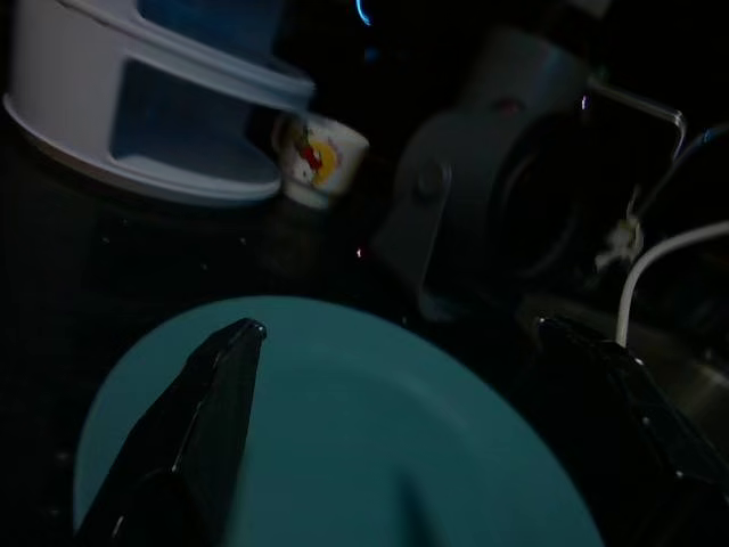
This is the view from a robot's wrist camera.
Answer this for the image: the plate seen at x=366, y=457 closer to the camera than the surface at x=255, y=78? yes
